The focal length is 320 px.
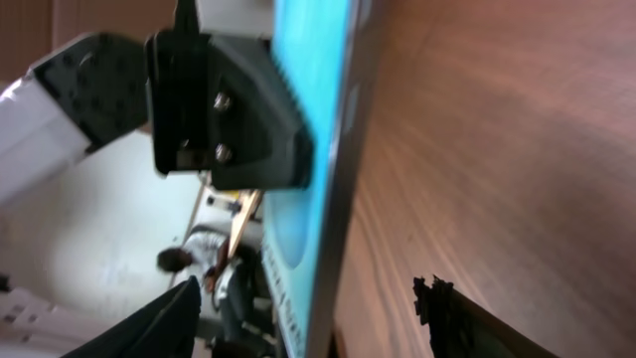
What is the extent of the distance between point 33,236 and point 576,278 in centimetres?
327.1

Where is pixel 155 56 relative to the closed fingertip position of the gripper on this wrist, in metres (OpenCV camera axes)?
(-0.068, -0.087, 0.042)

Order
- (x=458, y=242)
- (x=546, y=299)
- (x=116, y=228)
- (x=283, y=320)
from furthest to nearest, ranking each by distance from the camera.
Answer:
(x=116, y=228) → (x=458, y=242) → (x=546, y=299) → (x=283, y=320)

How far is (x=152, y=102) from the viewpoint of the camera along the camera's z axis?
5.59 inches

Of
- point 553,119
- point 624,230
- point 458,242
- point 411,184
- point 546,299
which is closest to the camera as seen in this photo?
point 624,230

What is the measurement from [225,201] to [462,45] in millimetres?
2193

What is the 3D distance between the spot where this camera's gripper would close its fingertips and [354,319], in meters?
0.336

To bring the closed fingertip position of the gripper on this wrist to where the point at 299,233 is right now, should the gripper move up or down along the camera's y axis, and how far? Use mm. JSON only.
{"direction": "up", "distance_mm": 18}

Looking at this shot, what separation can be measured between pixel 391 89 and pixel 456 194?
24.2 cm

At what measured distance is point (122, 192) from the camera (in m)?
2.411

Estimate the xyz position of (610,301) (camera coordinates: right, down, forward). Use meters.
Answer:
(0.161, 0.067, 0.174)

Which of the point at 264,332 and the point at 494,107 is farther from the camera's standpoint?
the point at 264,332

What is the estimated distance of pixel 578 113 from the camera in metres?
0.219

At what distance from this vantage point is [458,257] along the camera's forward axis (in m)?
0.277

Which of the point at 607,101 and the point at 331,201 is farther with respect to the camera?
the point at 607,101

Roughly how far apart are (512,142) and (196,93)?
245 millimetres

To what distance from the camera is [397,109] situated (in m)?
0.456

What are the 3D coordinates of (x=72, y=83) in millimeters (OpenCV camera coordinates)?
(-145, -57, 190)

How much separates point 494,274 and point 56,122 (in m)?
0.317

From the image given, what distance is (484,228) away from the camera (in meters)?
0.262

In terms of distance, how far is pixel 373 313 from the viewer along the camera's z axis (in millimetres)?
366

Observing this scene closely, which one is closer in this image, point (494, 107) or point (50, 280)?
point (494, 107)

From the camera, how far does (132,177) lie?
2375 mm

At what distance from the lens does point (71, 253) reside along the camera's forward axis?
8.398ft

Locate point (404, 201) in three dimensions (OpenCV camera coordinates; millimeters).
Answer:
(104, 27, 373)

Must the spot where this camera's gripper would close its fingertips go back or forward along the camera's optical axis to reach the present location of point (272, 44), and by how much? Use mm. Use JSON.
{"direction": "forward", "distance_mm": 42}

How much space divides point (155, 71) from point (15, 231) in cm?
320.2
